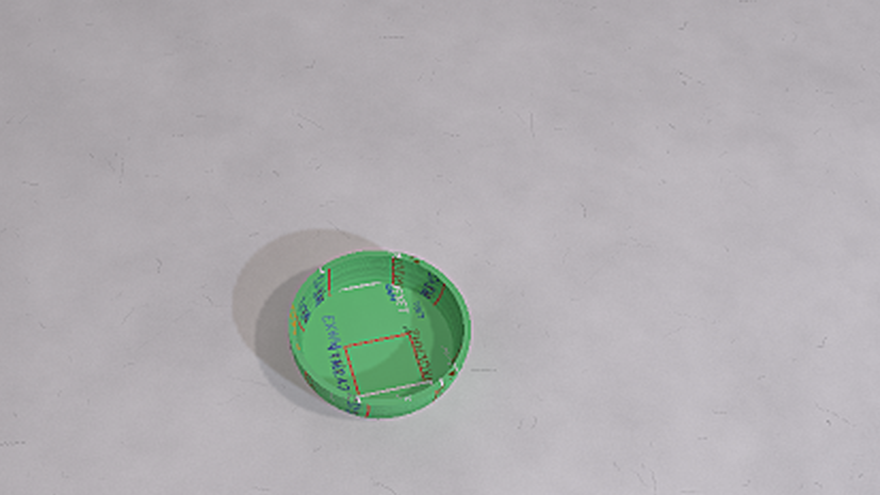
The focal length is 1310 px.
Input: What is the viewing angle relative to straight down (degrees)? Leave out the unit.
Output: 36
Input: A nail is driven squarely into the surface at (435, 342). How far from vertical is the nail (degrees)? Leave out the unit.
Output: 0
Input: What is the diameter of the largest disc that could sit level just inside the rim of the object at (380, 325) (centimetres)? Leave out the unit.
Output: 7
